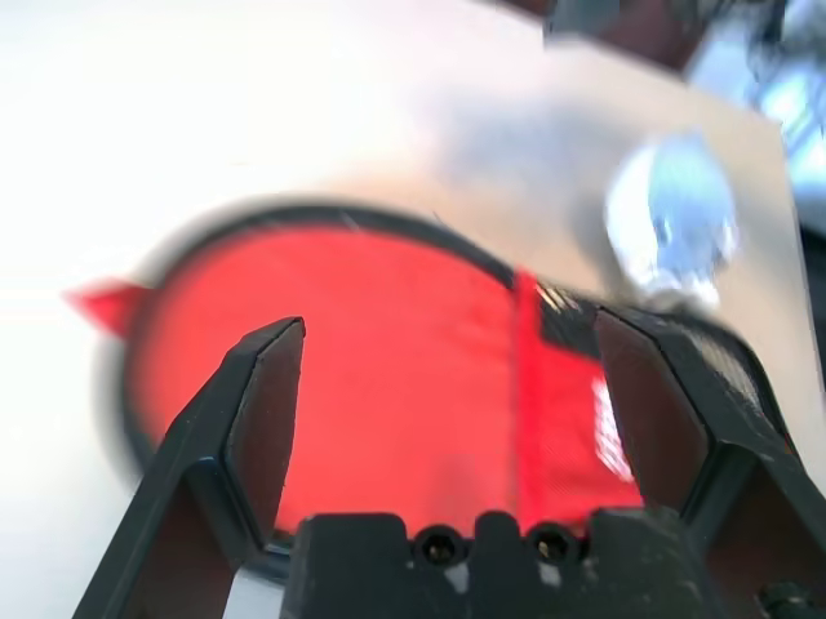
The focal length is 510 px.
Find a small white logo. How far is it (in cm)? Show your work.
Position in the image: (609, 445)
Edge pixels: (592, 388), (618, 475)
Size in the image = √((618 − 592)² + (475 − 388)²) = 91 px
Real size ≈ 3.7 cm
Depth = focal length × real size / size in the image = 510 × 3.7 / 91 = 20.7 cm
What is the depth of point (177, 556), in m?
0.067
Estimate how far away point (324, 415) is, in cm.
17.7
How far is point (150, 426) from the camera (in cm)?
16.0
